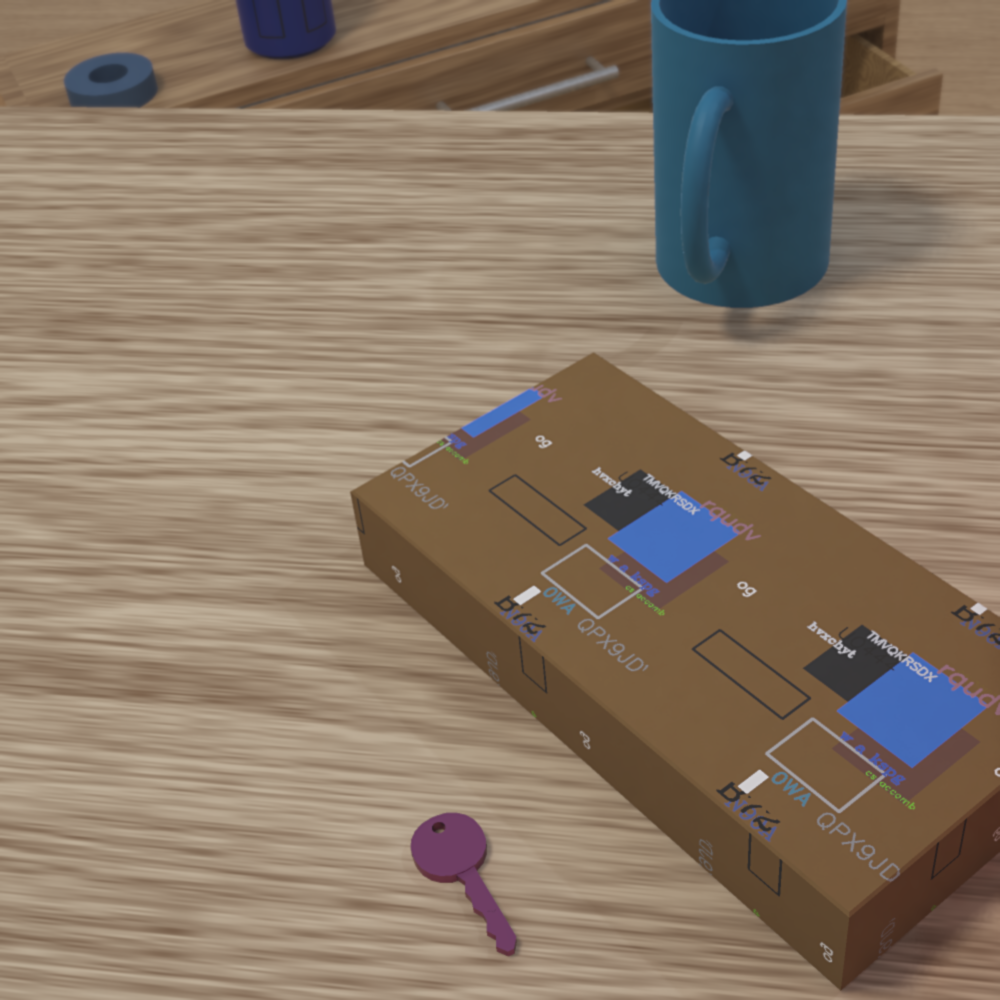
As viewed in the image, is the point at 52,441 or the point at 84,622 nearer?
the point at 84,622

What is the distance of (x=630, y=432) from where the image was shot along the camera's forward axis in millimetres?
537

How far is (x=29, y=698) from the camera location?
51.8cm

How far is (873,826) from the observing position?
413 mm

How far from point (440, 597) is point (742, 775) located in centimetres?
12.4

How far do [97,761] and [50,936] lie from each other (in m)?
0.062

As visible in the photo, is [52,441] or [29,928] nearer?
[29,928]

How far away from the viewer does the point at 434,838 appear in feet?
1.511

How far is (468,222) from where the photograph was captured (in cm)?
70.7

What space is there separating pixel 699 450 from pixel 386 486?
10.4 centimetres

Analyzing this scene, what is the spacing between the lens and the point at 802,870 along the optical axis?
15.94 inches

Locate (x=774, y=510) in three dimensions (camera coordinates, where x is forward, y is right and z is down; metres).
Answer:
(0.503, 0.087, 0.003)

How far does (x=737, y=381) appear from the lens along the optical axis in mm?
609

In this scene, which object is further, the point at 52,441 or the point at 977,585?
the point at 52,441

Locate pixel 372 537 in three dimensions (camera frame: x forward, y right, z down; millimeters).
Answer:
(531, -42, 12)

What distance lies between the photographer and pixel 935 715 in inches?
17.24

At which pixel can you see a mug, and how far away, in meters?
[755,147], 0.594 meters

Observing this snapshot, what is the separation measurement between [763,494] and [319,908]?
0.617ft
